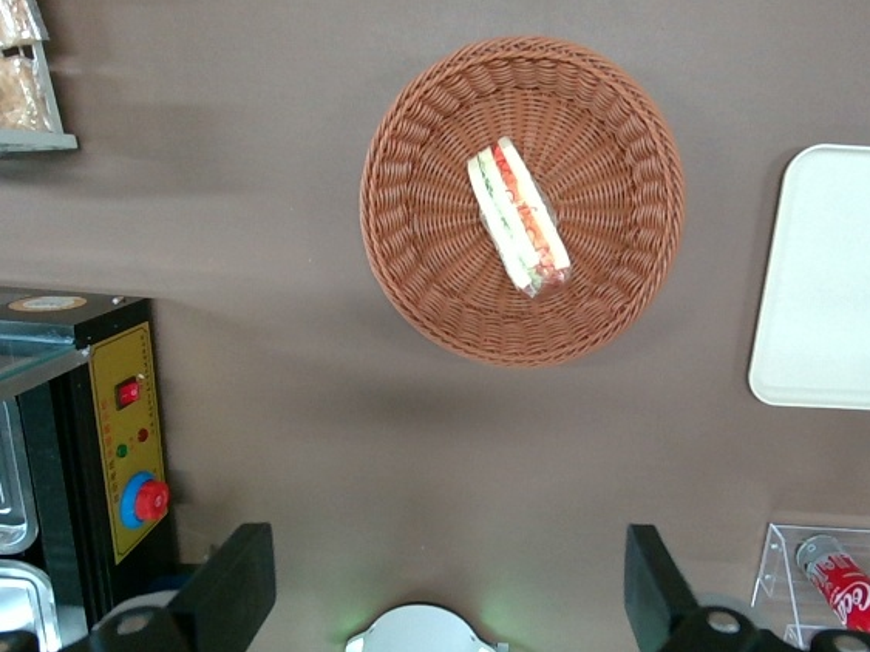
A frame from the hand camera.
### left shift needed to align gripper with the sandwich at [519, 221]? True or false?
False

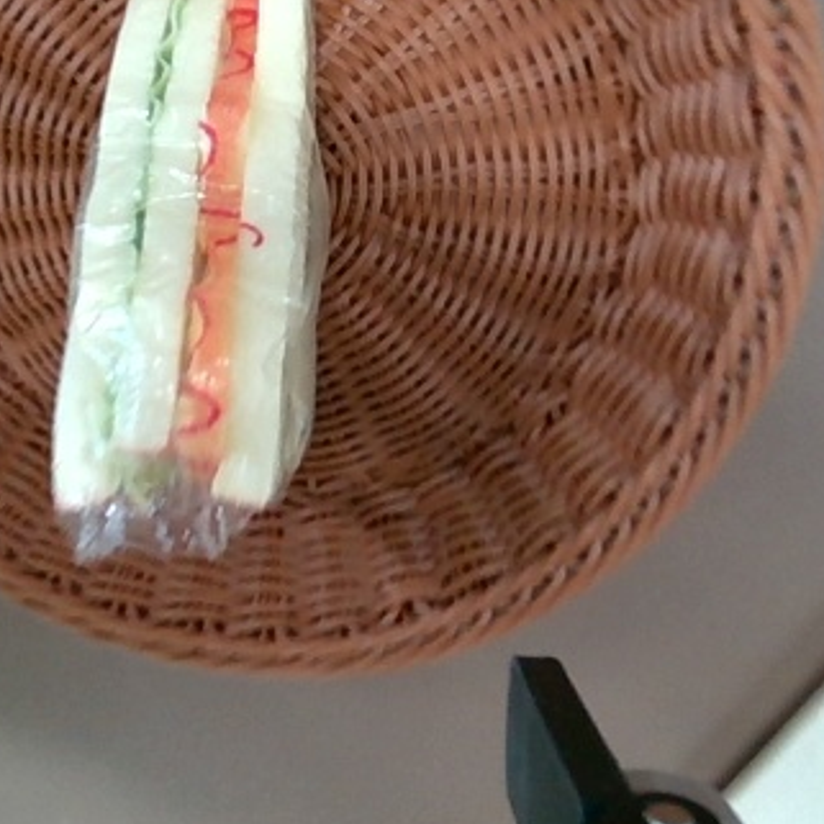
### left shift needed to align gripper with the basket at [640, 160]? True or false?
False

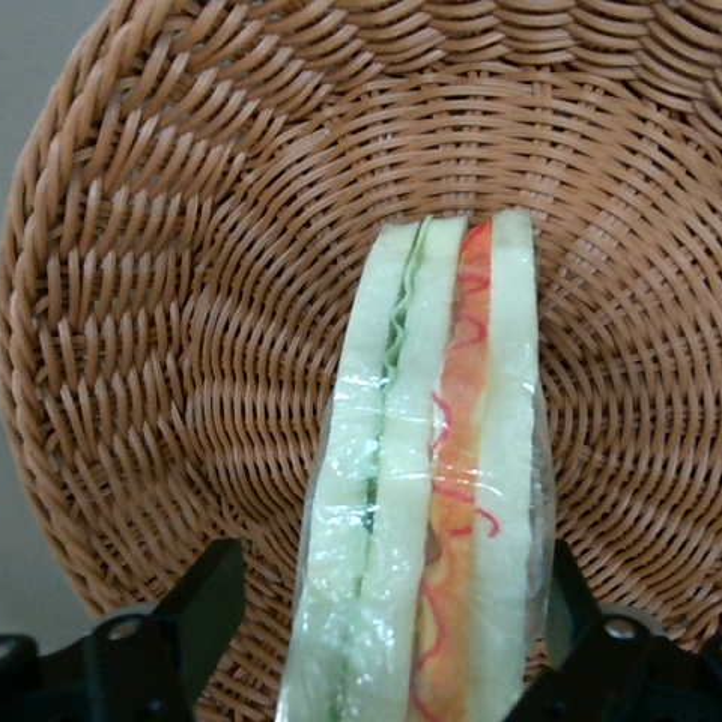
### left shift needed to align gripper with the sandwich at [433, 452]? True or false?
False

